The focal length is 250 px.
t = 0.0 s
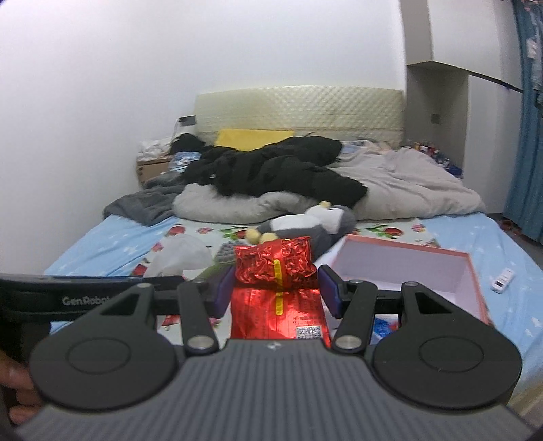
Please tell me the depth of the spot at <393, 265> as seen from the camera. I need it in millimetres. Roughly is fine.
The distance from the camera to the spot at <393, 265> comes out to 549mm.
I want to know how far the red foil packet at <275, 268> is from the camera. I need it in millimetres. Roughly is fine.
Along the camera's viewing axis, the red foil packet at <275, 268> is 155mm out.
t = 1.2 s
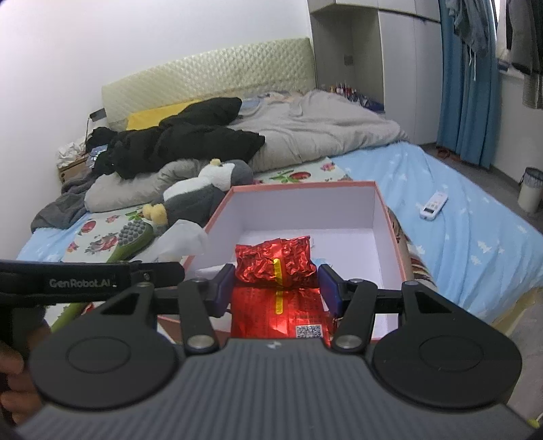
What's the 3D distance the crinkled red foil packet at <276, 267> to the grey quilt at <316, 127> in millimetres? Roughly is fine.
Straight-line distance, the crinkled red foil packet at <276, 267> to the grey quilt at <316, 127>: 902mm.
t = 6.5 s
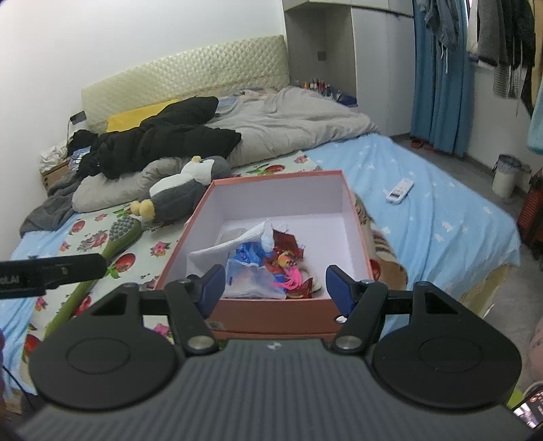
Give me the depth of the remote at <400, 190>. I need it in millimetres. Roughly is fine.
The distance from the camera to the remote at <400, 190> comes out to 641mm.
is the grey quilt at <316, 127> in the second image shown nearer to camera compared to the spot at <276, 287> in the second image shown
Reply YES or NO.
NO
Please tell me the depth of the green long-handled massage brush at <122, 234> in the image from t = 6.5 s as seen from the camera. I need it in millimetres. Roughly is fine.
The z-distance from the camera to the green long-handled massage brush at <122, 234> in the image from t = 6.5 s is 602mm.
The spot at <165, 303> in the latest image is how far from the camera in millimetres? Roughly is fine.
From where the picture was taken, the spot at <165, 303> in the latest image is about 87mm away.
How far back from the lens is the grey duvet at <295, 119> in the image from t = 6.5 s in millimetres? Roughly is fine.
From where the picture was taken, the grey duvet at <295, 119> in the image from t = 6.5 s is about 1076mm away.
